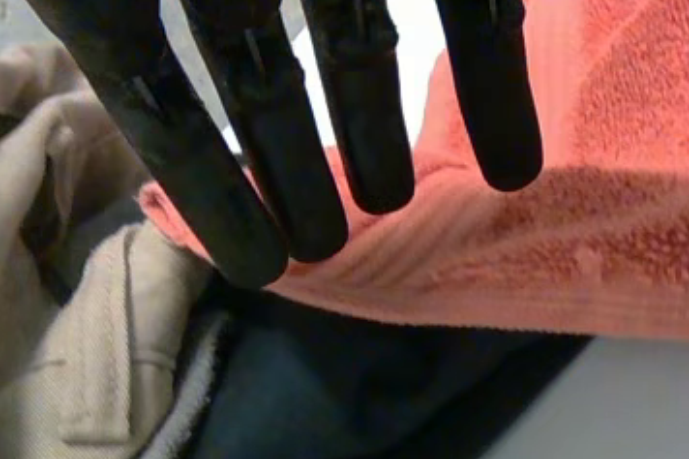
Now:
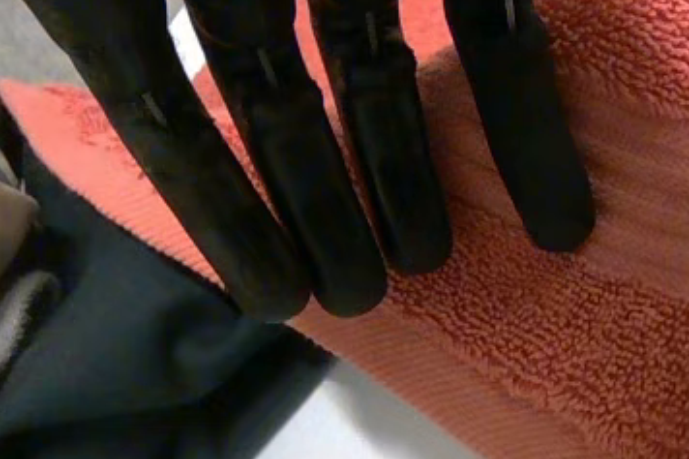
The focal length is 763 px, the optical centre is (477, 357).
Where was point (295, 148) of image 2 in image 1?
moved
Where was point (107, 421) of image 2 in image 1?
out of view
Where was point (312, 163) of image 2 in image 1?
moved
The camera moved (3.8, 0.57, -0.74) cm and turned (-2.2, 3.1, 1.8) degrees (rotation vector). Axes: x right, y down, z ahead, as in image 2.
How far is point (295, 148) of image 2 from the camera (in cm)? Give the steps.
Same point in image 1: it moved, so can't triangulate
Estimated depth ≈ 11.1 cm
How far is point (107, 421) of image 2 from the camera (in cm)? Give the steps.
Same point in image 1: out of view, so can't triangulate
Estimated depth ≈ 17.6 cm
